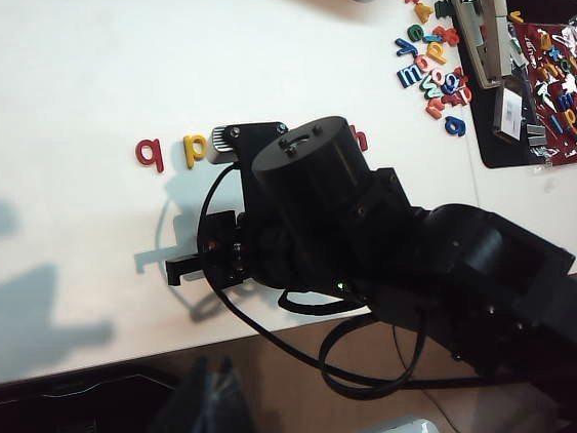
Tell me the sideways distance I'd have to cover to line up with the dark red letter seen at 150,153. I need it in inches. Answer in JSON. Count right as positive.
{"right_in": -4}
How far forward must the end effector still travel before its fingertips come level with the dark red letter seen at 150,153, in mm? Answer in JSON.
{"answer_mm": 337}
